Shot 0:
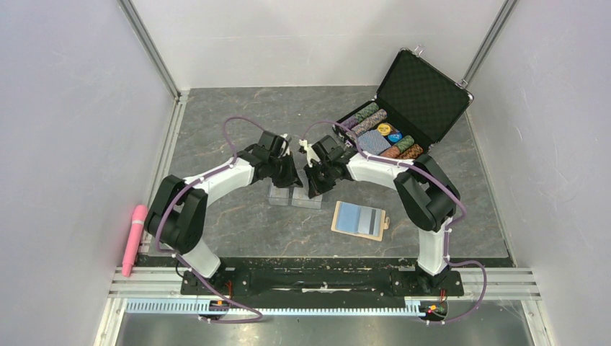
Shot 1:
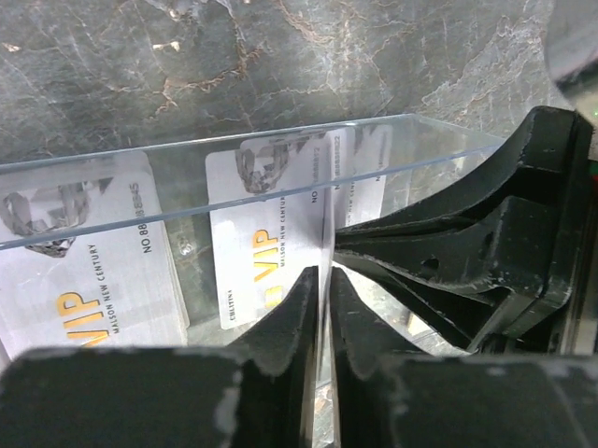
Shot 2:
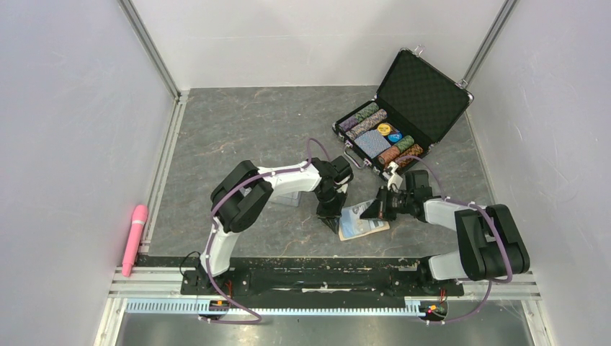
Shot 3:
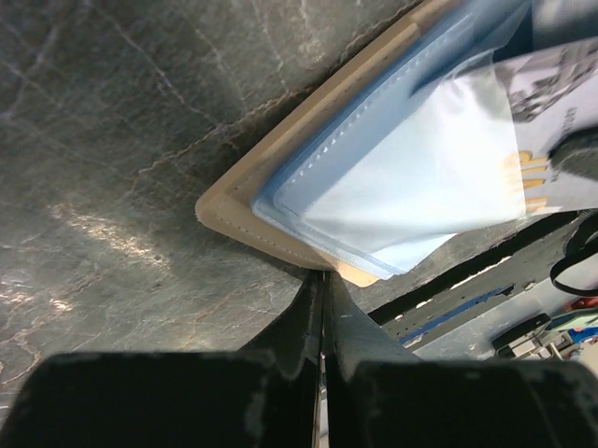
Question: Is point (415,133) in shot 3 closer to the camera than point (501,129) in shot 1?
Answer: yes

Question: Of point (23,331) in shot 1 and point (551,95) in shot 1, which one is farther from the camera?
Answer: point (551,95) in shot 1

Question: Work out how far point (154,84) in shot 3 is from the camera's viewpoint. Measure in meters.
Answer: 0.067m

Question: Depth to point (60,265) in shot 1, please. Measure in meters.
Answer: 0.152m

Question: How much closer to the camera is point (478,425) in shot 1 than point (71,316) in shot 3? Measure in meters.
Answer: 0.082m

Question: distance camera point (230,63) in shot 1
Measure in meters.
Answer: 0.158m

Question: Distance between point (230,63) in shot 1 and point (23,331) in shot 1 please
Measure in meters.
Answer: 0.127m

